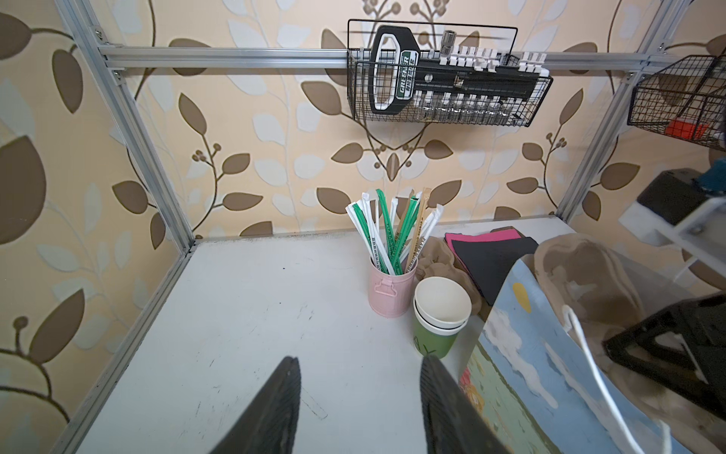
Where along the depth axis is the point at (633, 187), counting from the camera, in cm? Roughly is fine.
67 centimetres

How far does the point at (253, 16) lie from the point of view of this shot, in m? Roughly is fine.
0.50 metres

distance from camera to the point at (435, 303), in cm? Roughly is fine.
41 centimetres

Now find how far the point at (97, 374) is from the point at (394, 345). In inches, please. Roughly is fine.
22 inches

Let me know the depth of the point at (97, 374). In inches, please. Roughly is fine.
18 inches

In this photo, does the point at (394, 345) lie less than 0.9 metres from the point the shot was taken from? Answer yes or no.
yes

